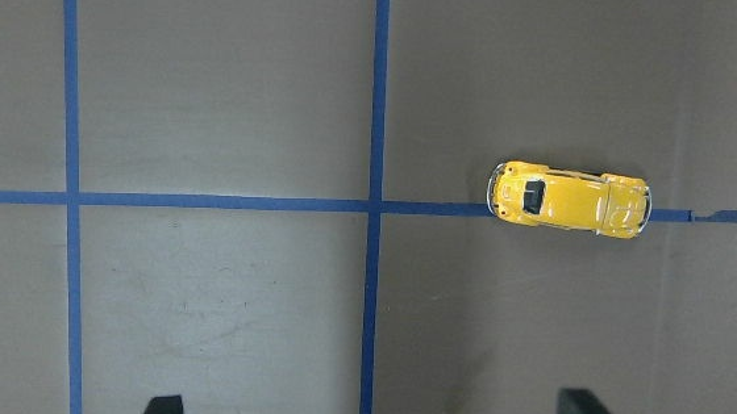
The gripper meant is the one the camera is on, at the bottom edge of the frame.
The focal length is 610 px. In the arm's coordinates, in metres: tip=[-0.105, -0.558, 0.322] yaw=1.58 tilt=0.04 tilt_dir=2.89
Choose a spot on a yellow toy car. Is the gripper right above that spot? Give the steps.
Yellow toy car: at (528, 193)
Spot straight below the gripper: (333, 230)
Error right in the picture ≈ 0.144 m
Error up in the picture ≈ 0.031 m
Picture right, in the arm's axes = (cos(yaw), sin(yaw)) = (cos(1.58), sin(1.58)) = (-0.009, 1.000)
Picture up, in the arm's axes = (-sin(yaw), cos(yaw)) = (-1.000, -0.009)
Move = error right × picture right + error up × picture up = 0.144 × (-0.009, 1.000) + 0.031 × (-1.000, -0.009) = (-0.032, 0.144) m
New position = tip + move = (-0.105, -0.558) + (-0.032, 0.144) = (-0.137, -0.414) m
Length of the move = √((-0.032)² + 0.144²) = 0.148 m
Lined up (within 0.02 m)? 0.148 ≥ 0.02, so no
